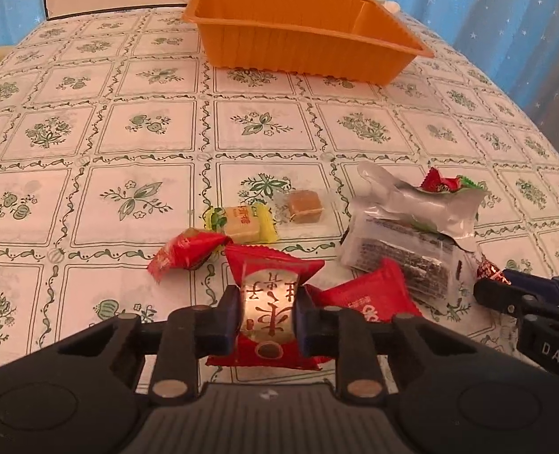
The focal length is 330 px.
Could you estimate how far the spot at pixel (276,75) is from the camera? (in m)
~0.344 m.
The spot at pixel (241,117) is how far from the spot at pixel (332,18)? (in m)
~0.290 m.
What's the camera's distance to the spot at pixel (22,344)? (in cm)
~14.3 cm.
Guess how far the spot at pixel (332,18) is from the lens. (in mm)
~435 mm.
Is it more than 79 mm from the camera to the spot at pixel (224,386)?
Nope.
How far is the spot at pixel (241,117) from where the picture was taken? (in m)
~0.289 m.
